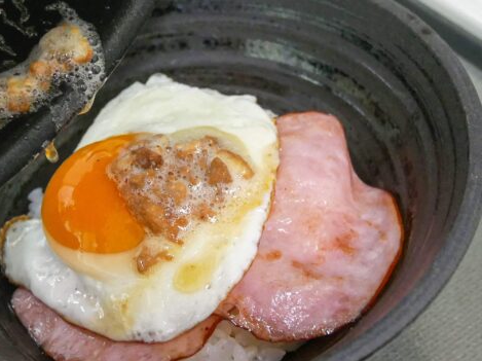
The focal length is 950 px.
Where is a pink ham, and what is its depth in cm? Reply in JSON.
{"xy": [316, 240], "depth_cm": 33.5}
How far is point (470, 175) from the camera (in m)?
0.297
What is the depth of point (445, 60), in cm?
32.4
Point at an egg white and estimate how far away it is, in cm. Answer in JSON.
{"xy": [206, 247], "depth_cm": 32.8}
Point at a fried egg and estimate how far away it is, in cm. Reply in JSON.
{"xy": [150, 212], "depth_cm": 32.9}
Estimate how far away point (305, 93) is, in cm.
39.2
